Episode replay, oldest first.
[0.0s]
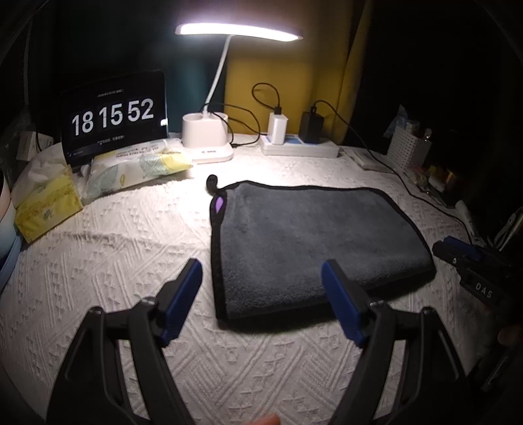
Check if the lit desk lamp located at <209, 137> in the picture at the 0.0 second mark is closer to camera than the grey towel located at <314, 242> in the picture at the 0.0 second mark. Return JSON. {"answer": false}
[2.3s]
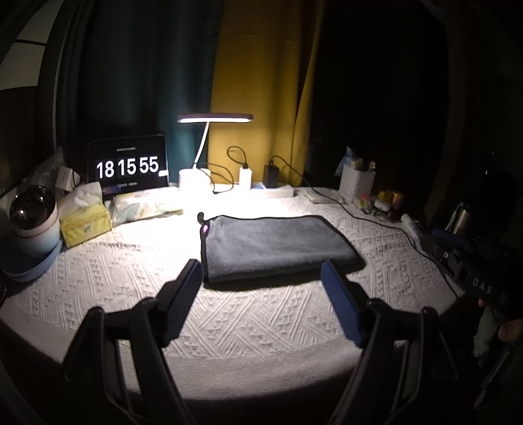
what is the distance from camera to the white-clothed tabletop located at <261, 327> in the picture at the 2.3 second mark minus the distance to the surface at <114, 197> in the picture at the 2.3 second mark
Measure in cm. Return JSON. {"answer_cm": -20.3}
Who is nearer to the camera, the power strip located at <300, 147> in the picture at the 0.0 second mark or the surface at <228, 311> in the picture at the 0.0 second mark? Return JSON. {"answer": "surface at <228, 311> in the picture at the 0.0 second mark"}
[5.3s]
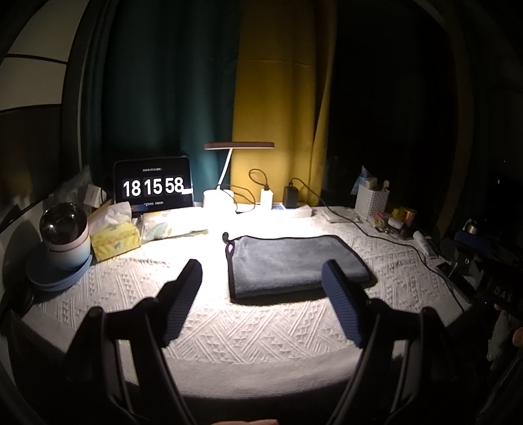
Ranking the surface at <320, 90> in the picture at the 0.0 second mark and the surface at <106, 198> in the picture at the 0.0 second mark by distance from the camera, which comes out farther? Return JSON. {"answer": "surface at <320, 90> in the picture at the 0.0 second mark"}
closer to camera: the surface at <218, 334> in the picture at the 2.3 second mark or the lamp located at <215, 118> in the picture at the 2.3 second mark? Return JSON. {"answer": "surface at <218, 334> in the picture at the 2.3 second mark"}
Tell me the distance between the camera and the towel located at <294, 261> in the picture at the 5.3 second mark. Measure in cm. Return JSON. {"answer_cm": 42.3}
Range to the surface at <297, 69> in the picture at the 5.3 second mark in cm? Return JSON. {"answer_cm": 48.3}
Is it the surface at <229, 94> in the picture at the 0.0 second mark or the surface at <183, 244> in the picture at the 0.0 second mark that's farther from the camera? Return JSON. {"answer": "surface at <229, 94> in the picture at the 0.0 second mark"}
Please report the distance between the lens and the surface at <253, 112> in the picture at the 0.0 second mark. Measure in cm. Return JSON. {"answer_cm": 42.8}
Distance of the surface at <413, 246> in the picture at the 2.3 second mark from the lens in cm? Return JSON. {"answer_cm": 42.1}
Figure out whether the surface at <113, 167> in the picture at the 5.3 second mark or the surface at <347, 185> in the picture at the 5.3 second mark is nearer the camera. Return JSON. {"answer": "surface at <113, 167> in the picture at the 5.3 second mark"}
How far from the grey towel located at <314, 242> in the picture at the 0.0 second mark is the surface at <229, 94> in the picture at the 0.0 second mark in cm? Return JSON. {"answer_cm": 36.5}
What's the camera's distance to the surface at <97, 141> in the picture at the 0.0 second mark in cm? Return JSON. {"answer_cm": 28.2}
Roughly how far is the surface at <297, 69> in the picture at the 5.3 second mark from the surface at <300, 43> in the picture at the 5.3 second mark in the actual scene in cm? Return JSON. {"answer_cm": 9.4}
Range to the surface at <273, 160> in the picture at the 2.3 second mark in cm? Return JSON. {"answer_cm": 59.7}
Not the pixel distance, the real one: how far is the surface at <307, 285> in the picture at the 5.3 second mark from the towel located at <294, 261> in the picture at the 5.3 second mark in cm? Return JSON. {"answer_cm": 8.4}
